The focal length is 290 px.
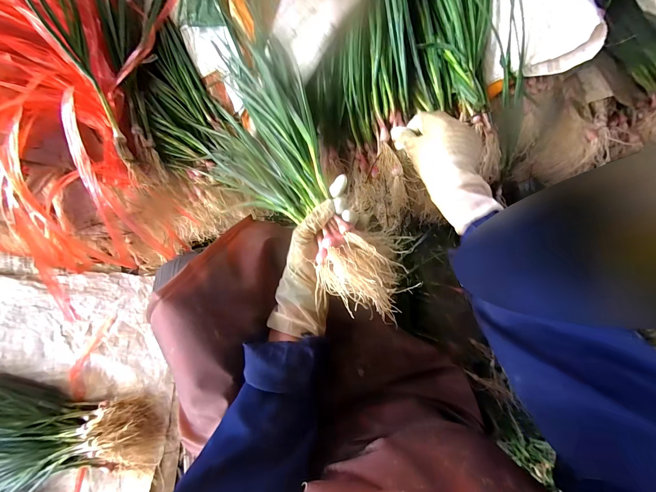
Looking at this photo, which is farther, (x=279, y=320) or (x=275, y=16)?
(x=275, y=16)

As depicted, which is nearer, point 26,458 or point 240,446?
point 240,446

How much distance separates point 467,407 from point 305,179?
376 mm

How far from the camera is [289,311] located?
13.64 inches

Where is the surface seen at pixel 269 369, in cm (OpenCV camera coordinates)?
(-6.1, 13.0, 30.2)

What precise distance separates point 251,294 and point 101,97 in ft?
1.510

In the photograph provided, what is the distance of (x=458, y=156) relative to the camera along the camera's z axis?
349 mm

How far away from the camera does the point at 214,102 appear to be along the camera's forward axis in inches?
21.94

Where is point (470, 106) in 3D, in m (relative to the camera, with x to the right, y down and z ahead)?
(0.221, -0.217, 0.448)

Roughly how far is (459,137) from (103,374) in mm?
920

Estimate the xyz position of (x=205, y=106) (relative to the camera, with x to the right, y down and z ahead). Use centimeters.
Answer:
(-23.6, -27.0, 55.7)

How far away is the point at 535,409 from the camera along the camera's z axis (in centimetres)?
28.1

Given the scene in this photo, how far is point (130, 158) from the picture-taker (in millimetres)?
521

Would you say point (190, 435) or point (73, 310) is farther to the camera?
point (73, 310)

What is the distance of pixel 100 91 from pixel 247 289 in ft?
1.519

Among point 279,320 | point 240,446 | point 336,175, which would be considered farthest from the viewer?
point 336,175

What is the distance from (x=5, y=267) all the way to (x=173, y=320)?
643 millimetres

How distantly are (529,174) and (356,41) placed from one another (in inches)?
17.17

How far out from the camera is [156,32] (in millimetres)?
553

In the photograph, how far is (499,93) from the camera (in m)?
0.468

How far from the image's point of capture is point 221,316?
0.307 metres

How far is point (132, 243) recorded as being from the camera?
626 millimetres

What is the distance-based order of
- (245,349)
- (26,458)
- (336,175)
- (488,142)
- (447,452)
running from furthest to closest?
(26,458) > (336,175) > (488,142) > (245,349) > (447,452)
